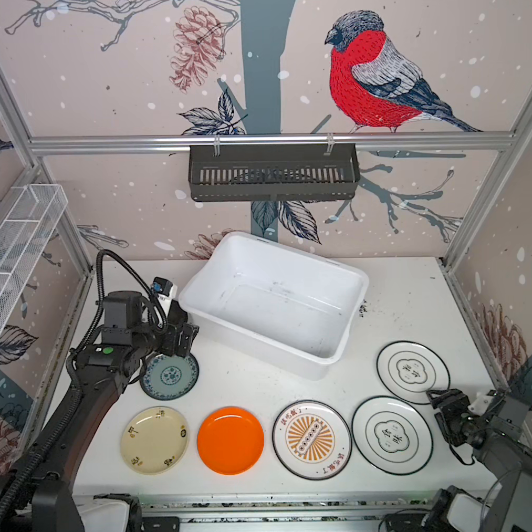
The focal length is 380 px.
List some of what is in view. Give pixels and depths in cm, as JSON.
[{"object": "white plate orange sunburst", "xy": [311, 438], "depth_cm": 86.9}, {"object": "green blue floral plate", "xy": [163, 377], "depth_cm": 97.5}, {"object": "white plastic bin", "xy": [289, 306], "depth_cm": 112.8}, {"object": "black hanging wire basket", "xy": [257, 173], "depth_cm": 107.1}, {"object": "cream yellow plate", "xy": [155, 437], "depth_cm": 87.6}, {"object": "white wire mesh shelf", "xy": [11, 240], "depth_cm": 85.4}]
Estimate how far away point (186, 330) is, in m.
0.76
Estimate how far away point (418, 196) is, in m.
1.09
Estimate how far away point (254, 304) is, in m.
1.13
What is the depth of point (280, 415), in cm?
89.4
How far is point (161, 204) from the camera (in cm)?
111.5
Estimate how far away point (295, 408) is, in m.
0.90
